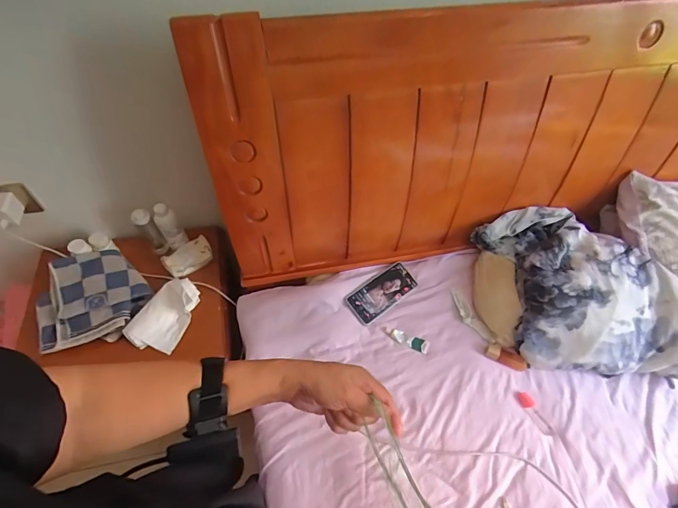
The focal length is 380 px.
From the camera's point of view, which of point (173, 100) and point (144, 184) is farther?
point (144, 184)

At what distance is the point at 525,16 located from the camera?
59.9 cm

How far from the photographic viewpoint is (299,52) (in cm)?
53.9

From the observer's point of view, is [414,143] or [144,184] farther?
[144,184]

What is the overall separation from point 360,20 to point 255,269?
19.96 inches

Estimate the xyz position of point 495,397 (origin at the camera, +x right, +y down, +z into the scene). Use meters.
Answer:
(0.307, 0.281, 0.746)

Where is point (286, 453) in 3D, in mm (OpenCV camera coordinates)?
(-98, 370, 703)

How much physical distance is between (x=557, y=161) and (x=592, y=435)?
547mm

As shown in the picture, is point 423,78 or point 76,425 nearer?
point 76,425

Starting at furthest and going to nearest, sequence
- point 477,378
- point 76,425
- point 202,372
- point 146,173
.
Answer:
point 146,173
point 477,378
point 202,372
point 76,425

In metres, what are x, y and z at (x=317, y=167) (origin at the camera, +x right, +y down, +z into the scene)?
(-0.041, -0.164, 0.717)

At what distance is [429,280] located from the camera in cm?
88.9

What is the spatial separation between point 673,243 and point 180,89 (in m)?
1.03

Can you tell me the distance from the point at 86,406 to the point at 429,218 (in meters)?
0.72

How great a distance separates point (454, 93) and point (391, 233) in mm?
320

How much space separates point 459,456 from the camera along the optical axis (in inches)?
27.12

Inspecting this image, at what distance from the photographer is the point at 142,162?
860 mm

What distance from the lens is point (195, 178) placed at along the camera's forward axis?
901 mm

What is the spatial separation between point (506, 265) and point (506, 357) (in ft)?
0.66

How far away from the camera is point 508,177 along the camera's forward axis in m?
0.81

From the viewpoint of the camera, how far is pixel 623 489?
2.170ft

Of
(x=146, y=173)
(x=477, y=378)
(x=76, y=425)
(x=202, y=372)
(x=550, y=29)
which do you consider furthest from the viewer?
(x=146, y=173)

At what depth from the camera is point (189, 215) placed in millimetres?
1034
